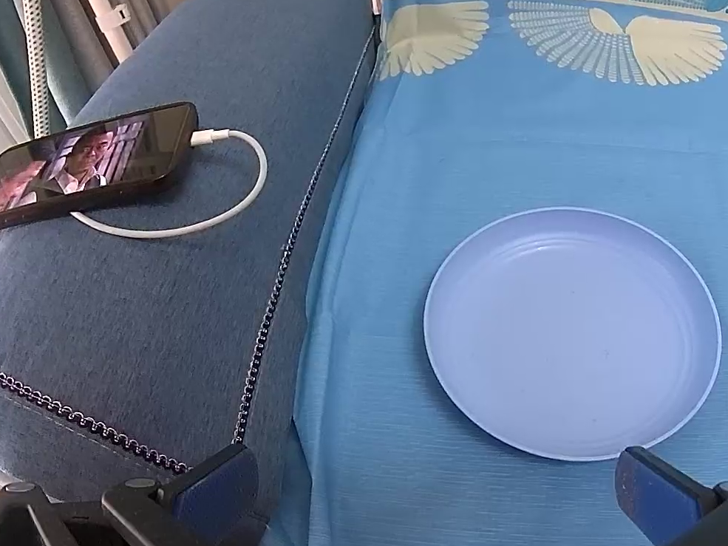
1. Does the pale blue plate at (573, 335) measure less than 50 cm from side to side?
Yes.
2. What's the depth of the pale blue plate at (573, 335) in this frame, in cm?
36.7 cm.
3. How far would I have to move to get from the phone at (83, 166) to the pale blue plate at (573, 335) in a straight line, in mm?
333 mm.
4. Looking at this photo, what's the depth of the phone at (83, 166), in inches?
10.5 in.
